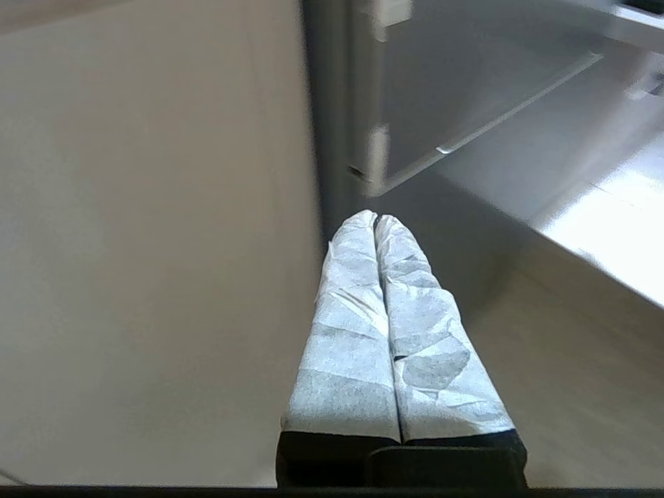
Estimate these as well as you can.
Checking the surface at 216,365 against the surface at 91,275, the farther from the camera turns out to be the surface at 216,365.
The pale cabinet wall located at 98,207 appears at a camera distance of 442 mm.
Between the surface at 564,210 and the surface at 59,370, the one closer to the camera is the surface at 59,370.
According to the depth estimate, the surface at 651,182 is 1752 mm from the camera.
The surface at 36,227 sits 413 mm from the camera.
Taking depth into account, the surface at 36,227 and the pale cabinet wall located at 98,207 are 55 mm apart.
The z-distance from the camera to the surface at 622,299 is 1447 mm.
